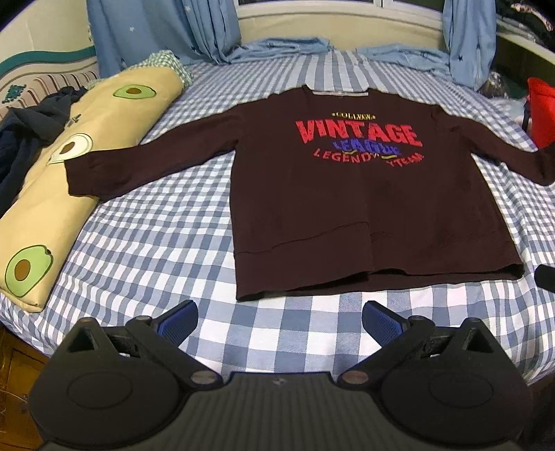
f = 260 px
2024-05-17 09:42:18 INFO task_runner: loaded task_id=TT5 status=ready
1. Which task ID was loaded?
Task ID TT5
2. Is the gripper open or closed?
The gripper is open.
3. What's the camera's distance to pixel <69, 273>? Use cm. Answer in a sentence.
Pixel <69, 273> sits about 35.3 cm away.
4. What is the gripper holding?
The gripper isn't holding anything.
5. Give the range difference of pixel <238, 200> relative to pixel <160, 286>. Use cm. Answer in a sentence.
That's about 7.3 cm.
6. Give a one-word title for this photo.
Laundry
